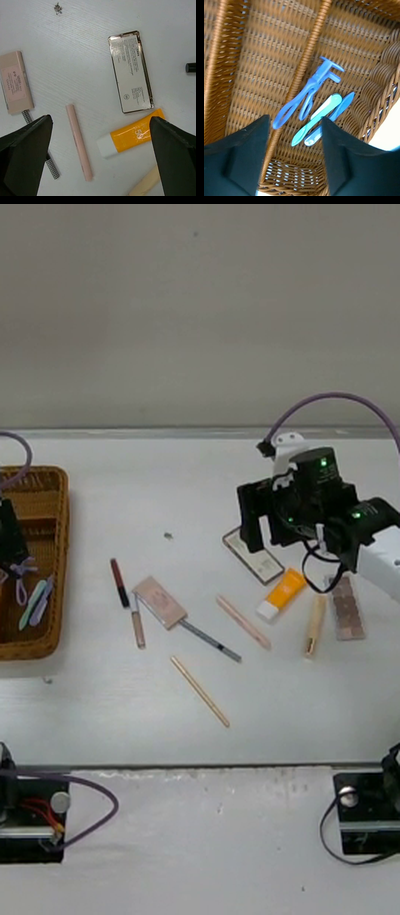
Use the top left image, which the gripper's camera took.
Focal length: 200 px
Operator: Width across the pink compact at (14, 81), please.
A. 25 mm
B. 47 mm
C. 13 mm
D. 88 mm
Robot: B. 47 mm
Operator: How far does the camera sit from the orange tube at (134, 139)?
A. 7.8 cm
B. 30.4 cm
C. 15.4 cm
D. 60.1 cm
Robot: B. 30.4 cm
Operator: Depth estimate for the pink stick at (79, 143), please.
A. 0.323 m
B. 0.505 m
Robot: A. 0.323 m
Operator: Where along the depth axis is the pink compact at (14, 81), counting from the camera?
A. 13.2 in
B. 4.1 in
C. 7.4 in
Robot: A. 13.2 in
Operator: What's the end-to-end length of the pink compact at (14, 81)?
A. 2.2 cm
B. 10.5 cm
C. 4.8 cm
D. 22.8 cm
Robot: B. 10.5 cm
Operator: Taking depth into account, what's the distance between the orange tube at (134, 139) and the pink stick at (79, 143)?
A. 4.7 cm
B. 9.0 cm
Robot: B. 9.0 cm
